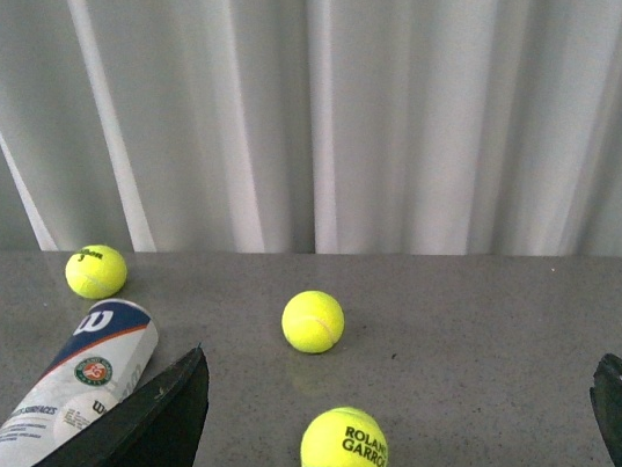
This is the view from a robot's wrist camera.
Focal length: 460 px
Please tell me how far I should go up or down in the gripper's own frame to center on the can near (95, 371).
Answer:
8.4 inches down
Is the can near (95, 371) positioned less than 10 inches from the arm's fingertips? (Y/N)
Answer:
N
